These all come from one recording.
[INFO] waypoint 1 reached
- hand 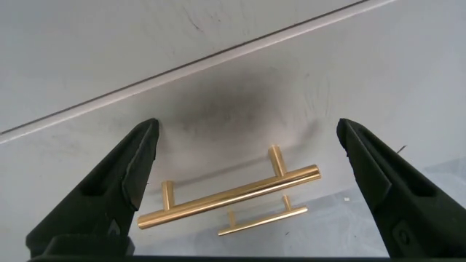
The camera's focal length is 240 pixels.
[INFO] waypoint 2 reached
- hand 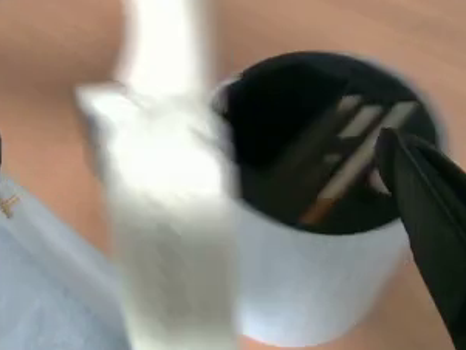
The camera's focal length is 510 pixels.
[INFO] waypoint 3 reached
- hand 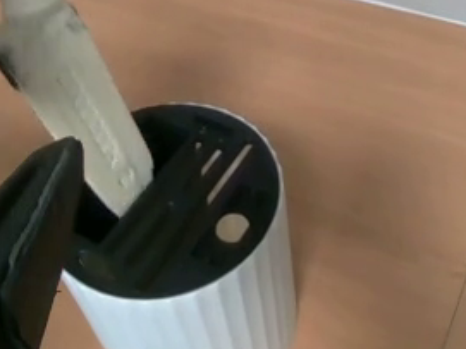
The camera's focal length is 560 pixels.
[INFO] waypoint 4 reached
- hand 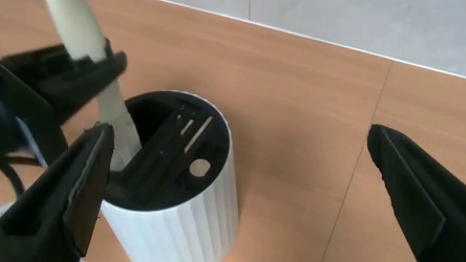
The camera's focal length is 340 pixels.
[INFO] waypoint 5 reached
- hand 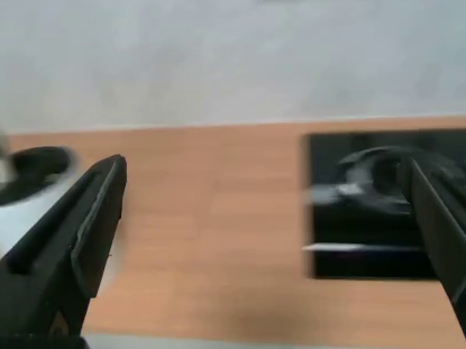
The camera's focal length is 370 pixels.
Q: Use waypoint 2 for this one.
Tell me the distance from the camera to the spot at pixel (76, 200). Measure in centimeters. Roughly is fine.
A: roughly 52 cm
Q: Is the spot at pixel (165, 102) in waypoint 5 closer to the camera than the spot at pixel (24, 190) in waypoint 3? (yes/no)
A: no
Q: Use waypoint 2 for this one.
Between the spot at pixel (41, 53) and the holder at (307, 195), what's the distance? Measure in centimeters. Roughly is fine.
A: roughly 50 cm
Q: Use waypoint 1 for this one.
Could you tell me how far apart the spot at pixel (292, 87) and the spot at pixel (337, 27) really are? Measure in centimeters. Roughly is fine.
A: roughly 4 cm
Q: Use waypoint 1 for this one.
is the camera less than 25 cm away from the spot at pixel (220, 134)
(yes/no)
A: yes
